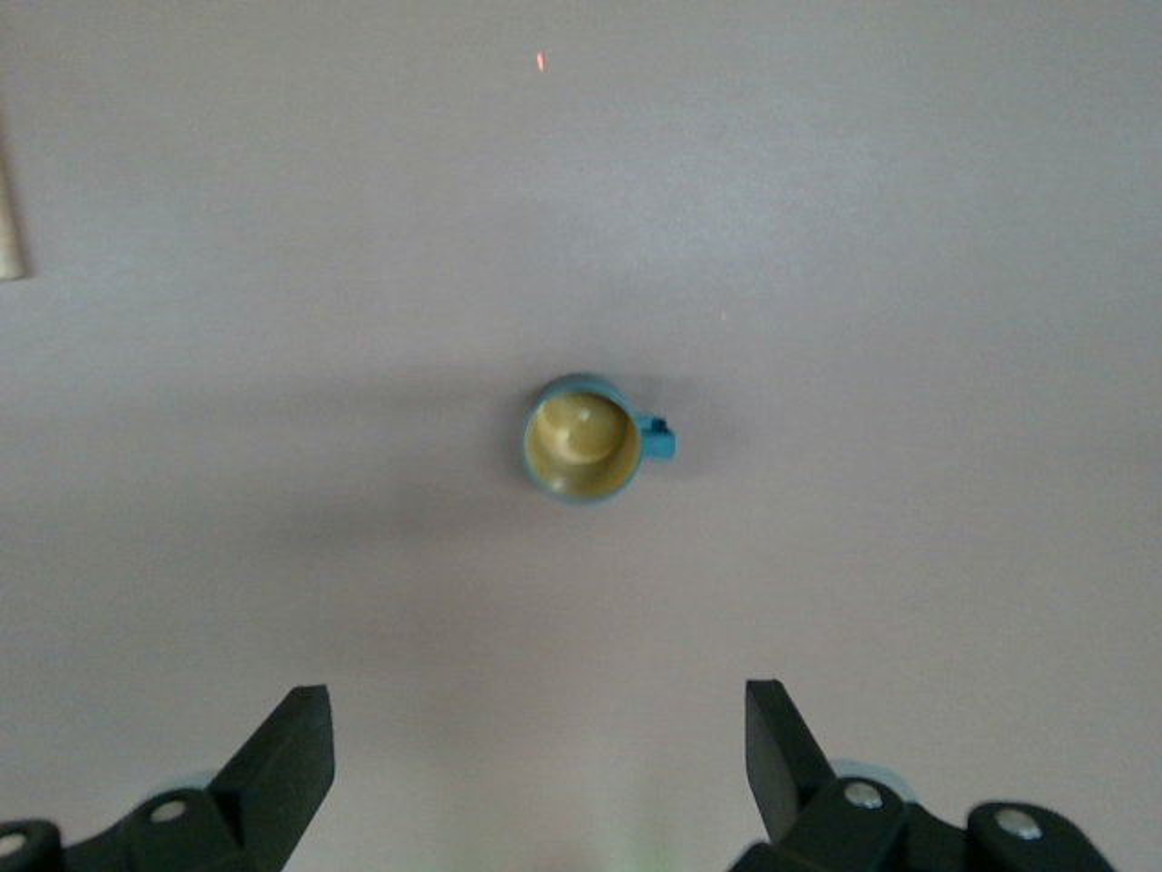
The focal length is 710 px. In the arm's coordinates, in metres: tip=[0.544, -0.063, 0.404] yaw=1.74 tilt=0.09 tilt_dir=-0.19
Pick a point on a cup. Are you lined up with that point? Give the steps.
Cup: at (587, 444)
Going straight down, the gripper lands at: (582, 412)
Gap right in the picture ~ 0.004 m
Gap up in the picture ~ -0.026 m
Picture right, in the arm's axes = (cos(yaw), sin(yaw)) = (cos(1.74), sin(1.74)) = (-0.168, 0.986)
Picture up, in the arm's axes = (-sin(yaw), cos(yaw)) = (-0.986, -0.168)
Move = gap right * picture right + gap up * picture up = 0.004 * (-0.168, 0.986) + (-0.026) * (-0.986, -0.168) = (0.025, 0.008) m
Target = tip + move = (0.544, -0.063) + (0.025, 0.008) = (0.569, -0.055) m
Length of the move = sqrt(0.025**2 + 0.008**2) = 0.026 m
Lined up (within 0.02 m)? 0.026 >= 0.02, so no
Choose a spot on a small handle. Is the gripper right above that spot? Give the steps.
Small handle: at (659, 444)
Going straight down, the gripper lands at: (582, 412)
Gap right in the picture ~ 0.056 m
Gap up in the picture ~ -0.012 m
Picture right, in the arm's axes = (cos(yaw), sin(yaw)) = (cos(1.74), sin(1.74)) = (-0.168, 0.986)
Picture up, in the arm's axes = (-sin(yaw), cos(yaw)) = (-0.986, -0.168)
Move = gap right * picture right + gap up * picture up = 0.056 * (-0.168, 0.986) + (-0.012) * (-0.986, -0.168) = (0.002, 0.057) m
Target = tip + move = (0.544, -0.063) + (0.002, 0.057) = (0.546, -0.006) m
Length of the move = sqrt(0.002**2 + 0.057**2) = 0.057 m
Lined up (within 0.02 m)? 0.057 >= 0.02, so no
